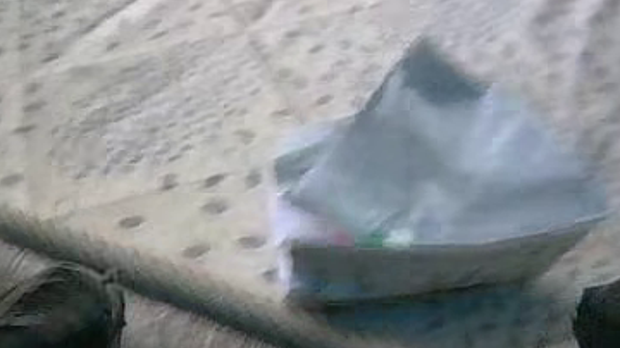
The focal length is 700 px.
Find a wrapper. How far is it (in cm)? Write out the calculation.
Location: (438, 205)
Edge pixels: (347, 118), (484, 283)
Apparent span = sqrt((484 - 347)**2 + (283 - 118)**2) = 214 px
Physical span ~ 5.6 cm
Distance = focal length * physical span / apparent span = 700 * 5.6 / 214 = 18.3 cm
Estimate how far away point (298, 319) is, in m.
0.178
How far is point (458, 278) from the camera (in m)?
0.174
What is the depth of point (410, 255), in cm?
16.8
